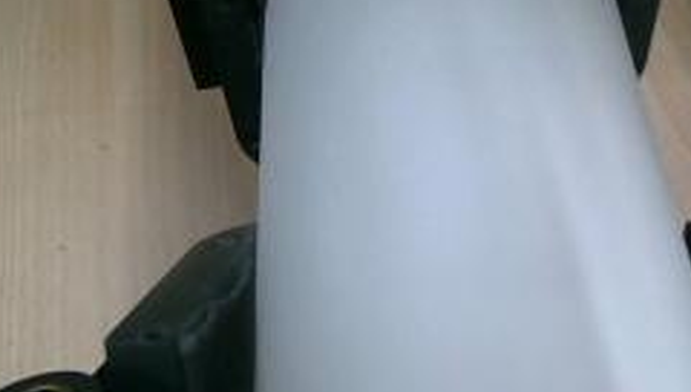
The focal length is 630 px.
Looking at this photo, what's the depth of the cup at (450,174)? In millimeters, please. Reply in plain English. I'd say 62 mm.
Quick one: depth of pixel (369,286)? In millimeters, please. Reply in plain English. The depth is 60 mm.
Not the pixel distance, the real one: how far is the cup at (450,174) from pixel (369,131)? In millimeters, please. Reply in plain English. Straight line: 10 mm.
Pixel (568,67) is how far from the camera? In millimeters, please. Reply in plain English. Approximately 70 mm.
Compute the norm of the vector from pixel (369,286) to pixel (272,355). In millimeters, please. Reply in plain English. approx 14 mm
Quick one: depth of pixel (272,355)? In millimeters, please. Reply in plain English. That's 67 mm.
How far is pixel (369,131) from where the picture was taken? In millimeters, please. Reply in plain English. Roughly 67 mm.
